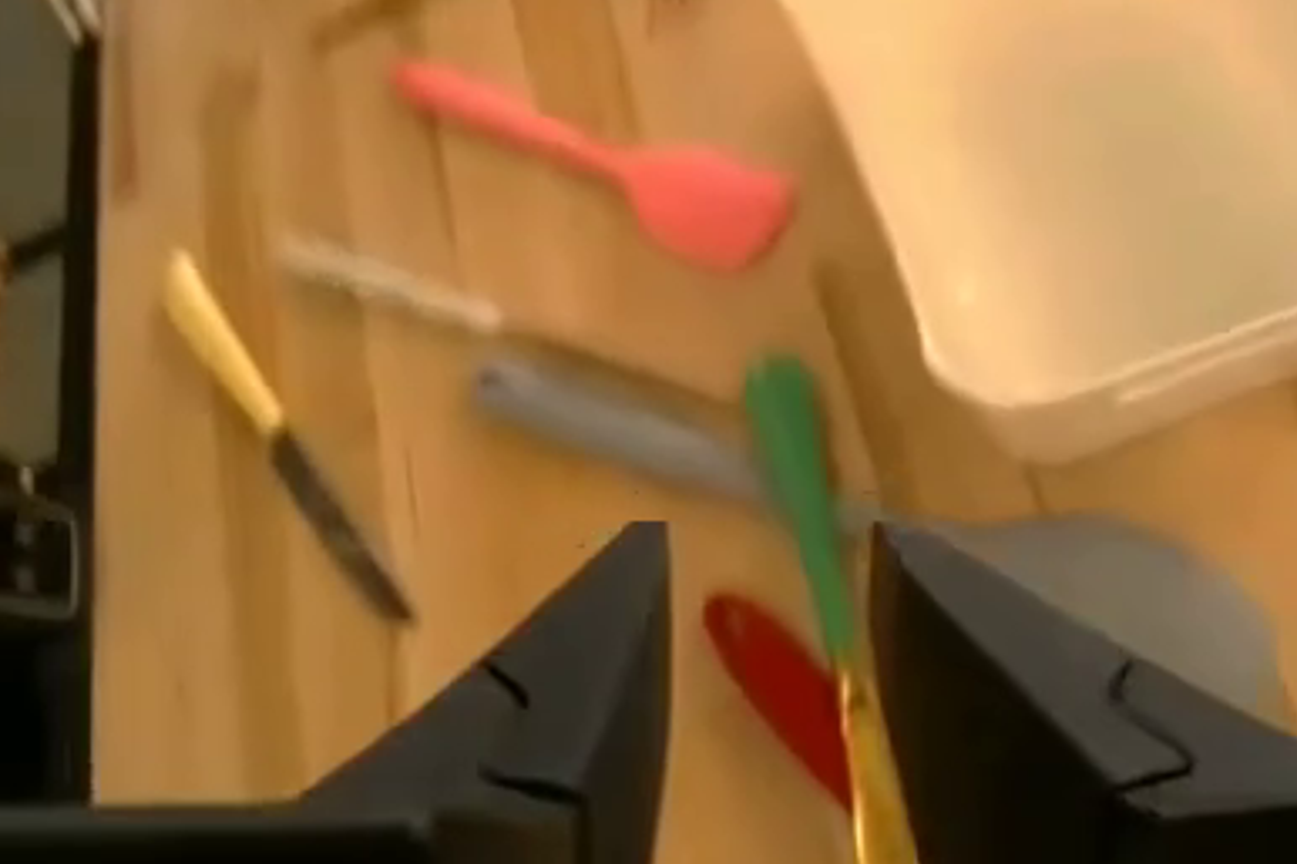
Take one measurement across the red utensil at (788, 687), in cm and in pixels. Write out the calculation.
True span ~ 6.3 cm
Edge pixels: (711, 595), (845, 755)
Apparent span = sqrt((845 - 711)**2 + (755 - 595)**2) = 209 px
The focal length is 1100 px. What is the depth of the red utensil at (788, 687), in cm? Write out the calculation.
Distance from the camera = focal length * true span / apparent span = 1100 * 6.3 / 209 = 33.2 cm
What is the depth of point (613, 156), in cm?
42.6
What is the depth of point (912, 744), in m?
0.092
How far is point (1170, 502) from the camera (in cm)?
31.6
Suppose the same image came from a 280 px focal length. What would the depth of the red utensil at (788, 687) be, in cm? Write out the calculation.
Distance from the camera = focal length * true span / apparent span = 280 * 6.3 / 209 = 8.4 cm
